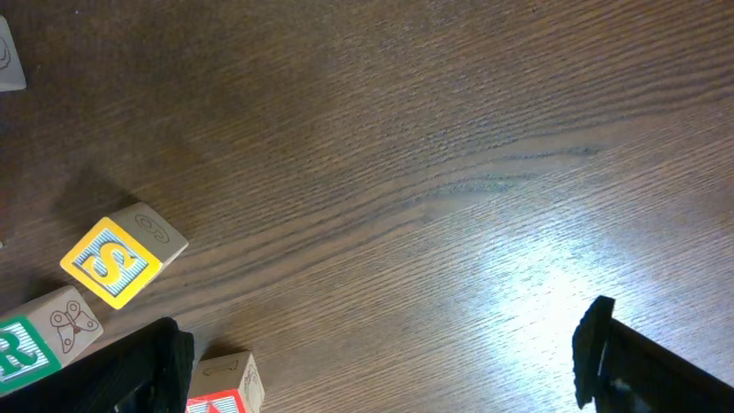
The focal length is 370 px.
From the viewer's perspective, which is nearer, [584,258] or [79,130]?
[79,130]

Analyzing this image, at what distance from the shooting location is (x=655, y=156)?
198 mm

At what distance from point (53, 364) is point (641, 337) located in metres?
0.216

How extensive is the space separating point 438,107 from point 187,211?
134mm

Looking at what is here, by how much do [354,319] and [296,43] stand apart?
0.470ft

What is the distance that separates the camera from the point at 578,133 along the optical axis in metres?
0.192

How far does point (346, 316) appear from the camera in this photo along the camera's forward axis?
0.663ft

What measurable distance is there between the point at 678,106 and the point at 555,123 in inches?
2.66

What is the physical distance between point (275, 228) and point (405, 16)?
119mm

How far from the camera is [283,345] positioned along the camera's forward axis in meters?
0.203

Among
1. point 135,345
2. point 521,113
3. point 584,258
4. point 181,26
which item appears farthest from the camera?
point 584,258

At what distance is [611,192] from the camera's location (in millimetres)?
200

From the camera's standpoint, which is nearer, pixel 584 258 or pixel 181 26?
pixel 181 26

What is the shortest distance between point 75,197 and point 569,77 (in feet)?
0.817

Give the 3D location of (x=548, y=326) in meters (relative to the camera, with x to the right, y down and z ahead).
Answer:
(0.107, 0.070, 0.215)

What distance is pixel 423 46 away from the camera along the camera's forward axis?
0.176m

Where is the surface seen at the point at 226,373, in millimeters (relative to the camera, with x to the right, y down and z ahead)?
(-69, 85, 187)

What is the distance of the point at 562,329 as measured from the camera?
0.216m

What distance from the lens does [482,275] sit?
0.669 ft

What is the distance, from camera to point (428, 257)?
0.199m

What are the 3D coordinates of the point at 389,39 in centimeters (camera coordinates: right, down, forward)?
(1.2, -7.8, 17.4)

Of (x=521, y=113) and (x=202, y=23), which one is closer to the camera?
(x=202, y=23)

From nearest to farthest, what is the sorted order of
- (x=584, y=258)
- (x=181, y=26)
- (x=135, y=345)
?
(x=135, y=345), (x=181, y=26), (x=584, y=258)
